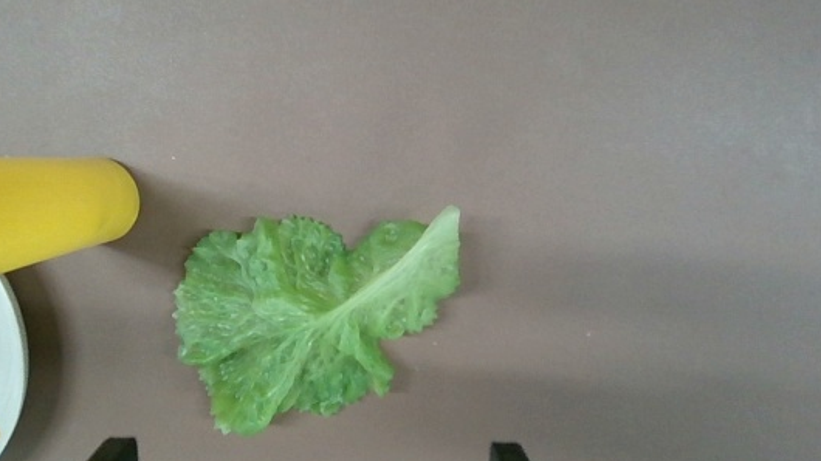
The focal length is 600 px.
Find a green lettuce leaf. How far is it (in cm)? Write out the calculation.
Position in the image: (284, 311)
Opposite edges: (178, 330), (436, 316)
Size in pixels = √((436 - 178)² + (330 - 316)²) = 258 px
Physical size ≈ 14.3 cm
Depth = focal length × physical size / size in pixels = 600 × 14.3 / 258 = 33.3 cm
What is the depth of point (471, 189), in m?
0.32
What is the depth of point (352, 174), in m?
0.32
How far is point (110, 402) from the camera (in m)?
0.35
